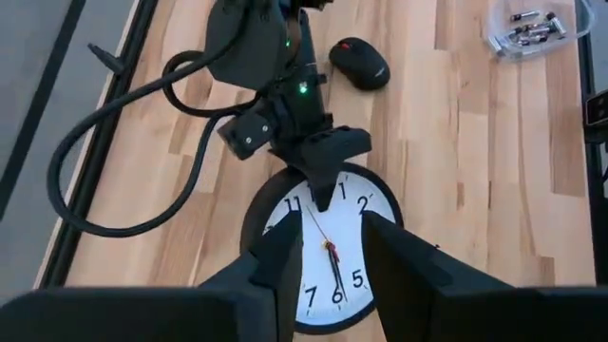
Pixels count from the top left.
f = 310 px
Which way is the black computer mouse from the hand, and how far along each of the hand's axes?
a) right: 0.07 m, up: 0.06 m, forward: 0.41 m b) right: 0.07 m, down: 0.06 m, forward: 0.41 m c) left: 0.07 m, up: 0.06 m, forward: 0.41 m d) left: 0.07 m, down: 0.06 m, forward: 0.41 m

a

